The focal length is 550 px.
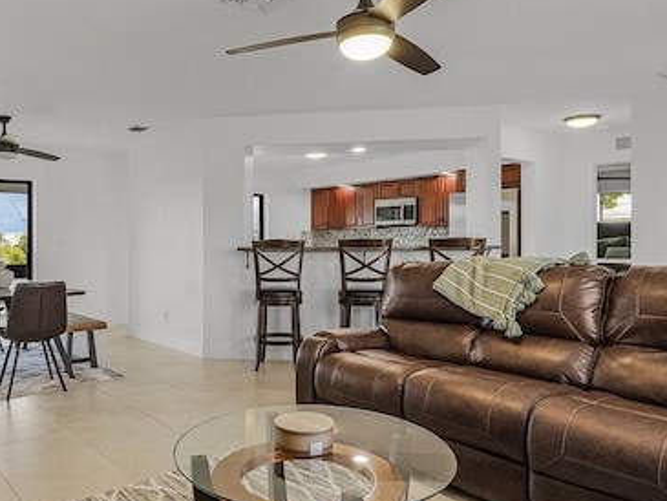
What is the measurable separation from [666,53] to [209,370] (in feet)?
13.9

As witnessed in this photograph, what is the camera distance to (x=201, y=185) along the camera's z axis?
18.1 feet

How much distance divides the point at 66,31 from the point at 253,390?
288 cm

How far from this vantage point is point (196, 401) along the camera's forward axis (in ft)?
13.0

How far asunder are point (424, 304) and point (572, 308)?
818 millimetres

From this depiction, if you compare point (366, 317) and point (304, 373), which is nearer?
point (304, 373)

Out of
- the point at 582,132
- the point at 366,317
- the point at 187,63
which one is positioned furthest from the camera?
the point at 582,132

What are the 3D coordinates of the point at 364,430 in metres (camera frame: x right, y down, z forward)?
(0.11, 0.70, 2.20)

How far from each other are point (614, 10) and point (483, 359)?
202 centimetres

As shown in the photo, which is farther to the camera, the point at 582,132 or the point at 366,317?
the point at 582,132

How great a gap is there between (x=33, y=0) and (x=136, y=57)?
958mm

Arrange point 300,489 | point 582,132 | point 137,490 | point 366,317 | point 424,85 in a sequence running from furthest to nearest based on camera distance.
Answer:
1. point 582,132
2. point 366,317
3. point 424,85
4. point 137,490
5. point 300,489

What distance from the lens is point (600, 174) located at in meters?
6.96

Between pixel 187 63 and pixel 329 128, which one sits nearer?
pixel 187 63

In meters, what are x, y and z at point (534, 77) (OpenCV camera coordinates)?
(1.52, -1.34, 4.51)

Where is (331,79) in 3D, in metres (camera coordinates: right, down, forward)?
(-0.04, -1.34, 4.32)

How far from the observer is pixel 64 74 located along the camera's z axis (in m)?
3.77

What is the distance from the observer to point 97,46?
10.7 ft

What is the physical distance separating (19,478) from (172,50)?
263cm

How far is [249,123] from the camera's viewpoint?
17.9 feet

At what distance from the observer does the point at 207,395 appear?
4.13 m

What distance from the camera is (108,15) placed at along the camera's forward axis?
9.22ft

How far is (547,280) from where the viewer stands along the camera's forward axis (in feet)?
10.2
